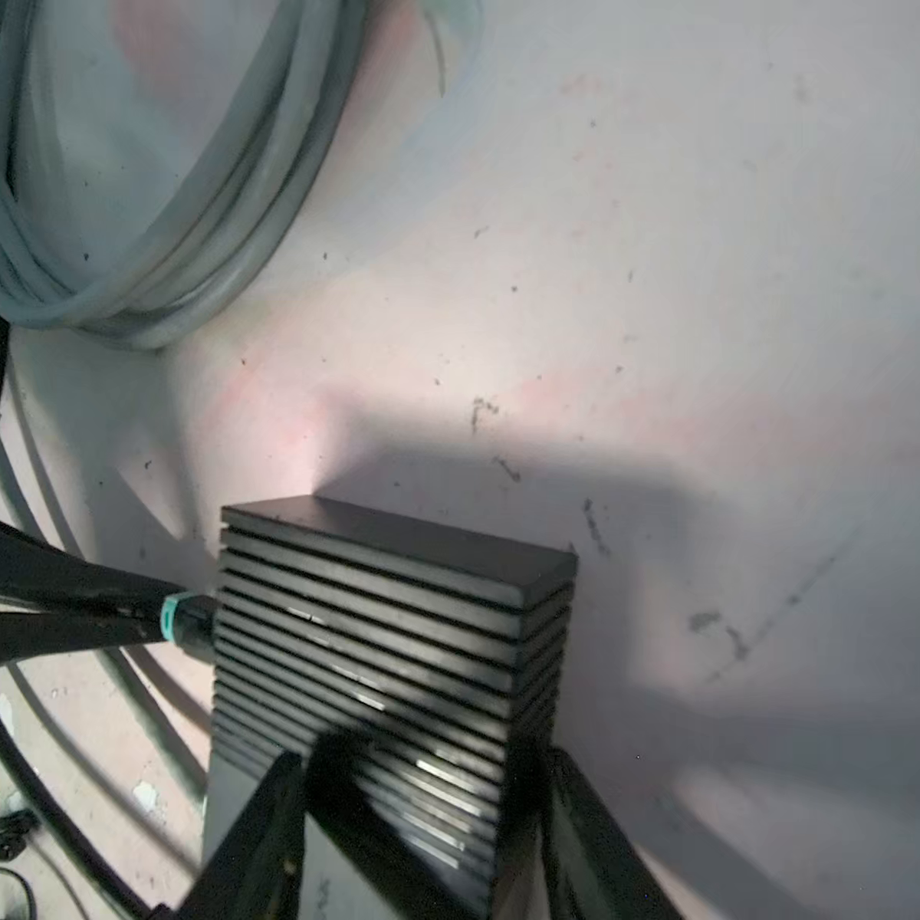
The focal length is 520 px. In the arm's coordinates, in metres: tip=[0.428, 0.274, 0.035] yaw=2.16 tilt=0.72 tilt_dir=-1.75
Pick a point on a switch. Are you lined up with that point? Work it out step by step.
Switch: at (381, 638)
Going straight down, the gripper lands at: (407, 777)
Offset right in the picture: about 0.001 m
Offset up in the picture: about 0.026 m
Picture right, in the arm's axes = (cos(yaw), sin(yaw)) = (cos(2.16), sin(2.16)) = (-0.556, 0.831)
Picture up, in the arm's axes = (-sin(yaw), cos(yaw)) = (-0.831, -0.556)
Move = offset right * picture right + offset up * picture up = 0.001 * (-0.556, 0.831) + 0.026 * (-0.831, -0.556) = (-0.022, -0.014) m
Target = tip + move = (0.428, 0.274) + (-0.022, -0.014) = (0.406, 0.260) m
Length of the move = sqrt((-0.022)^2 + (-0.014)^2) = 0.026 m
Lined up (within 0.02 m)? 0.026 >= 0.02, so no
